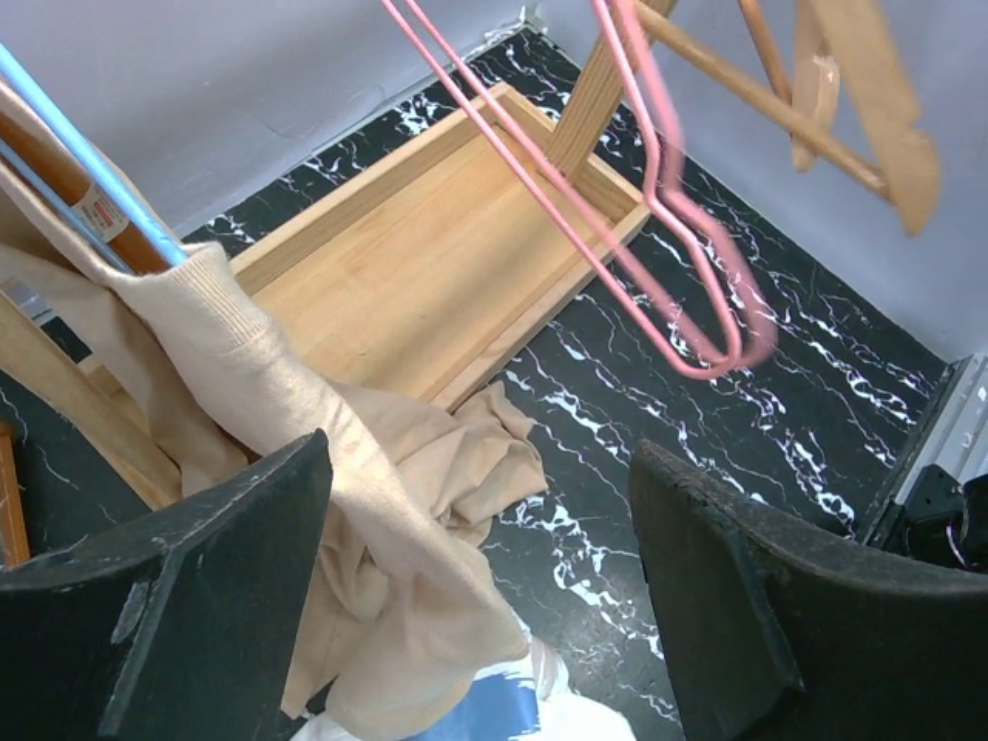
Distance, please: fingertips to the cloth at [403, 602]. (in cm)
Around 9.6 centimetres, I'd say.
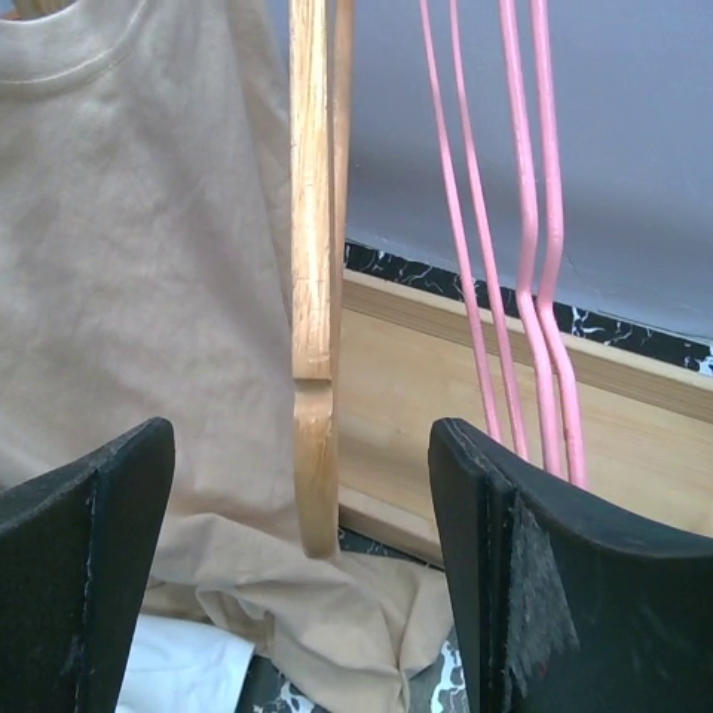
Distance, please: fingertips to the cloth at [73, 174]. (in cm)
Around 18.5 centimetres, I'd say.
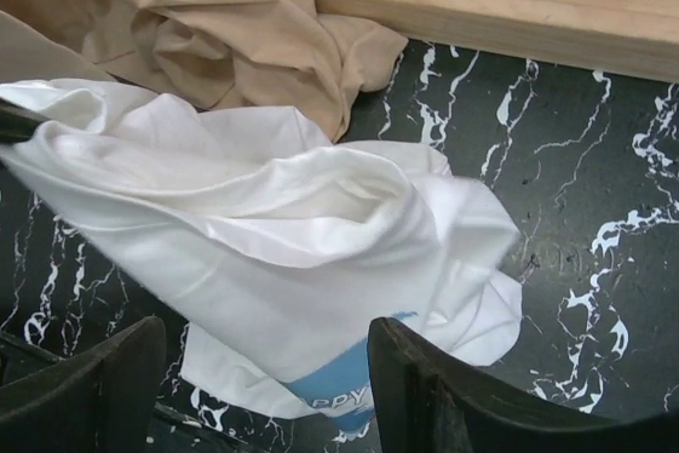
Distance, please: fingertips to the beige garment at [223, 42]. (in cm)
Around 30.7 centimetres, I'd say.
